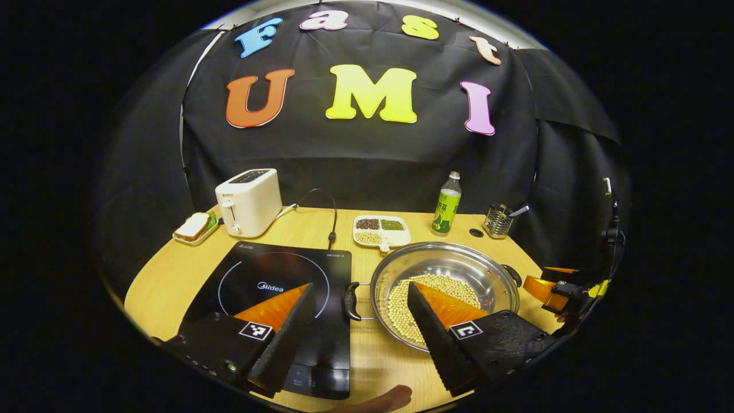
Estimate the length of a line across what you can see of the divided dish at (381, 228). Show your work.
Actual size ≈ 15.6 cm
Edges: (352, 233), (410, 233)
Size in pixels = 410 - 352 = 58 px
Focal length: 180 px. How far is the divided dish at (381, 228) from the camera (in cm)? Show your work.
Distance from the camera = focal length * actual size / size in pixels = 180 * 15.6 / 58 = 48.4 cm
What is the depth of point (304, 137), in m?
0.614
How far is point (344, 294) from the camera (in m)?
0.237
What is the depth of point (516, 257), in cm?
40.3
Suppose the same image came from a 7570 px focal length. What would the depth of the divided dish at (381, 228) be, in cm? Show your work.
Distance from the camera = focal length * actual size / size in pixels = 7570 * 15.6 / 58 = 2036.1 cm
